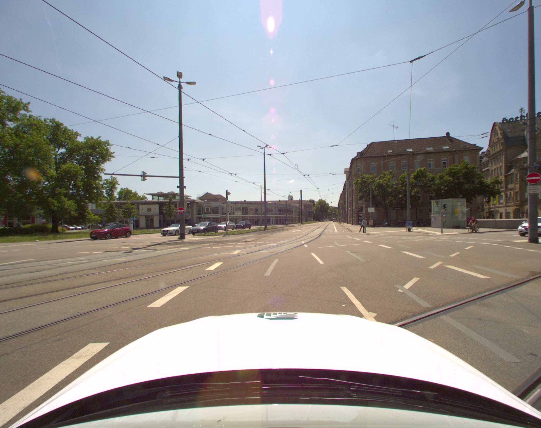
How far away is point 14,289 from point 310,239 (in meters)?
16.6

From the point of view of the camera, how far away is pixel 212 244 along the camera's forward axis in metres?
16.4

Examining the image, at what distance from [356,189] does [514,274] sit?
53051 mm

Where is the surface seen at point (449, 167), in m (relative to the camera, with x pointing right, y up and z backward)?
(37.81, 9.67, -51.56)

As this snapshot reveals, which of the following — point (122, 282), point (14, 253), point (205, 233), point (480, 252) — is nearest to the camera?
point (122, 282)

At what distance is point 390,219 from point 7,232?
67082mm

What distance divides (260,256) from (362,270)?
15.3 feet

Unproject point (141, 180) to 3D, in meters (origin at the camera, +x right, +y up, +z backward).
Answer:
(-11.71, 2.97, -22.62)

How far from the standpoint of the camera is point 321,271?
22.8 feet

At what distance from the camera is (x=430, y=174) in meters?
46.6

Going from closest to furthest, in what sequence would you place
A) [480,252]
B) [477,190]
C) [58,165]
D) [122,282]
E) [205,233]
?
1. [122,282]
2. [480,252]
3. [205,233]
4. [58,165]
5. [477,190]

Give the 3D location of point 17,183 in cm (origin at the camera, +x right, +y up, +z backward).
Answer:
(-3539, 419, -3507)

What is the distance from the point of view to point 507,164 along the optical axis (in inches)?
2403

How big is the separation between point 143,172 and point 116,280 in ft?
61.5

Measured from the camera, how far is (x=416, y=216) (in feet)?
173

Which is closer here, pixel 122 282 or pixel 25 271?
pixel 122 282

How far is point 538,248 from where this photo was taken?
11.6 meters

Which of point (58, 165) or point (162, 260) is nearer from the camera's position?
point (162, 260)

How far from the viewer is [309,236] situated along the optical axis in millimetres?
23127

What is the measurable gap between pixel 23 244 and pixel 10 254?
36.4ft

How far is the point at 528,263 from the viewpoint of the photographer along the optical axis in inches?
311

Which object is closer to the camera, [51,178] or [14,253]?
[14,253]

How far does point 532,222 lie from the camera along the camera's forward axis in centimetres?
2066
